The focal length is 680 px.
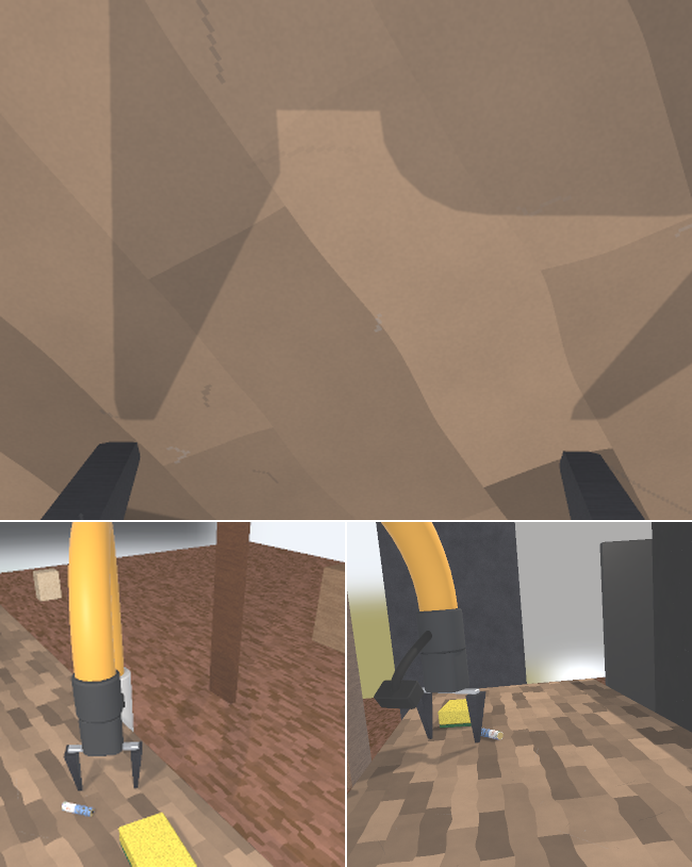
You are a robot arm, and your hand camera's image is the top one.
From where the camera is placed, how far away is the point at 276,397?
0.448 ft

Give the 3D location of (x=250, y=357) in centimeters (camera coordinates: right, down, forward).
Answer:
(-1.8, 1.9, 13.0)

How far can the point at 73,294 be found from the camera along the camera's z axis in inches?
4.82

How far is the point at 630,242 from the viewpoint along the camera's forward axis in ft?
0.376

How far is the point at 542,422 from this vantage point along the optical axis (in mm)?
140

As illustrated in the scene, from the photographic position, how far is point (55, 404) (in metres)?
0.138

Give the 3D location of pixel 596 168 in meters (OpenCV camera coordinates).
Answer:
(0.040, -0.015, 0.107)

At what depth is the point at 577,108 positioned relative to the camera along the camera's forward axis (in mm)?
102

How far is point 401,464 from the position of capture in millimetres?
148

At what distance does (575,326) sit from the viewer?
0.125m

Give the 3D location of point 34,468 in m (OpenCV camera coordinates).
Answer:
(-0.068, 0.046, 0.150)

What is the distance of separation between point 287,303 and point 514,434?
58 millimetres

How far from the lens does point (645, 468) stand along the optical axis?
149 mm
